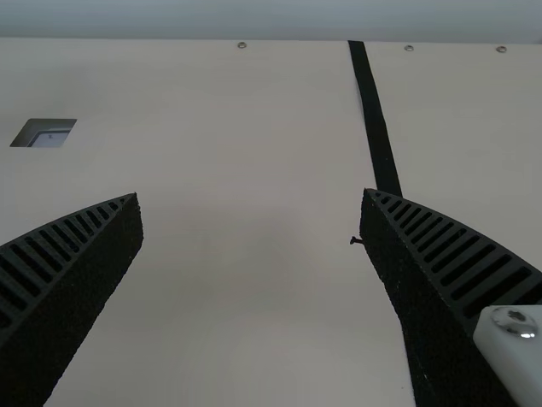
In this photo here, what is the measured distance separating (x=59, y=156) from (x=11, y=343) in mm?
377

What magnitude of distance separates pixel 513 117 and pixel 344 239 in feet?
0.946

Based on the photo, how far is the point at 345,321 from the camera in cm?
26.3

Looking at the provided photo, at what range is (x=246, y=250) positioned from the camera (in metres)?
0.302

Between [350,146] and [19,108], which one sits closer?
[350,146]

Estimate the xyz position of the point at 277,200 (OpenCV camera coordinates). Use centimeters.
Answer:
(0.7, -0.3, 33.6)

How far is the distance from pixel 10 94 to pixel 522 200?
636 millimetres

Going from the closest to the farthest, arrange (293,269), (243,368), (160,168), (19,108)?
(243,368)
(293,269)
(160,168)
(19,108)

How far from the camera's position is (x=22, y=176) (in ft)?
1.186

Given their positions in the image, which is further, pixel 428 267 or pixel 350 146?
pixel 350 146

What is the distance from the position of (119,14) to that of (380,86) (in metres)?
0.440

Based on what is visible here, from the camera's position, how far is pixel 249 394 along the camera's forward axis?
234 mm

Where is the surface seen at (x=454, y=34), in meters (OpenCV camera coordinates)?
(0.303, -0.278, 0.546)

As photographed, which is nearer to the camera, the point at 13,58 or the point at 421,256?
the point at 421,256

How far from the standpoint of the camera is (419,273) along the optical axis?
0.265 feet

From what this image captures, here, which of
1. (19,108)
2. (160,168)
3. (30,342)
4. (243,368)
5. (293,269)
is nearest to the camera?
(30,342)

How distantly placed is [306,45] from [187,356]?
461mm

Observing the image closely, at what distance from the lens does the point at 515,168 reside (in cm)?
35.8

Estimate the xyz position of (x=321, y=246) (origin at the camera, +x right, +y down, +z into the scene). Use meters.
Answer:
(0.045, 0.039, 0.303)

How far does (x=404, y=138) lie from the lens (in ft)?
1.270

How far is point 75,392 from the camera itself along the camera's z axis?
236 mm

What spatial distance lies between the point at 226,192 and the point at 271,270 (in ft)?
0.323

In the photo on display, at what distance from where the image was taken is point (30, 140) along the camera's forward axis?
397 millimetres
